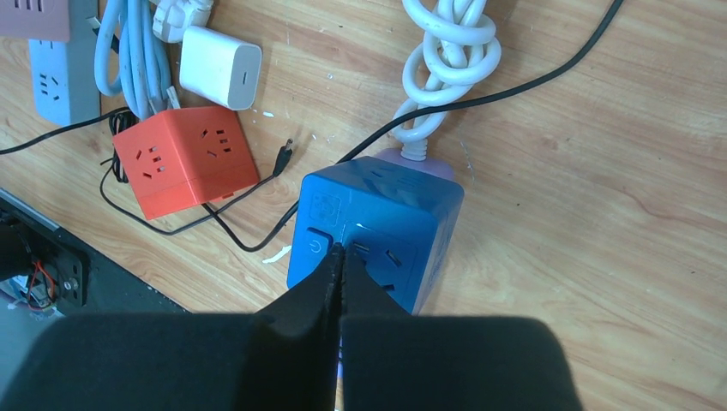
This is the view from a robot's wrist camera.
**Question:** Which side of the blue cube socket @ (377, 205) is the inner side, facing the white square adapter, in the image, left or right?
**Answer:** Left

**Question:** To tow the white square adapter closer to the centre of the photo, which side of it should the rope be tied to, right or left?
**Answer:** Right

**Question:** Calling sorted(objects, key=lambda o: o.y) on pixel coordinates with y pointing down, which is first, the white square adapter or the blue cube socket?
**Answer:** The white square adapter

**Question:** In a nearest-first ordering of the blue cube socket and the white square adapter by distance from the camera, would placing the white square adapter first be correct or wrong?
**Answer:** Wrong

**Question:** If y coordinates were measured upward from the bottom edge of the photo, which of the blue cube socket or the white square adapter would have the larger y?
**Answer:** The white square adapter

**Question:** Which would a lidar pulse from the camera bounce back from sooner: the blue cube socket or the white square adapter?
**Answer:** The blue cube socket

